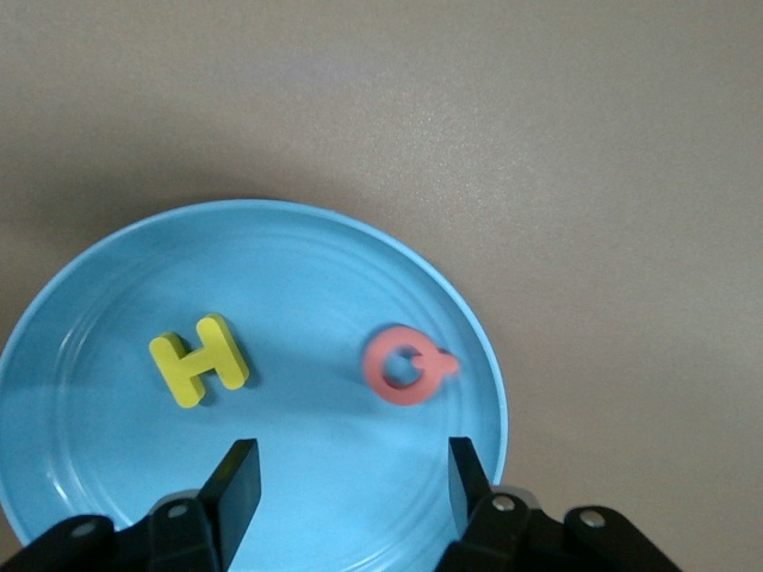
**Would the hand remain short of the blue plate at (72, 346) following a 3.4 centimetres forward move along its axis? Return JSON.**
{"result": false}

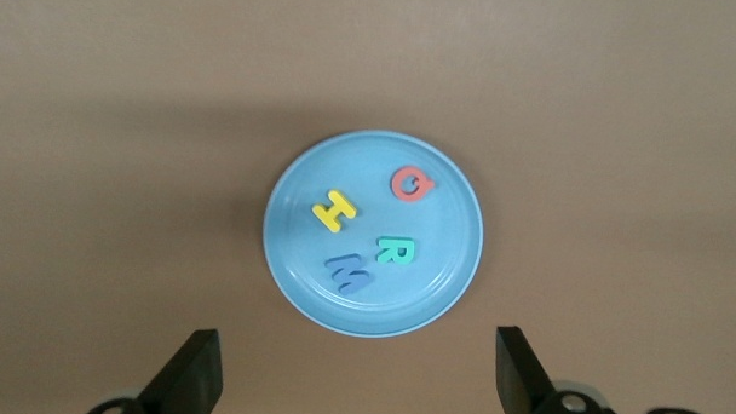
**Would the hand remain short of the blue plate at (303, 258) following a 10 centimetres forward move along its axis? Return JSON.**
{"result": true}

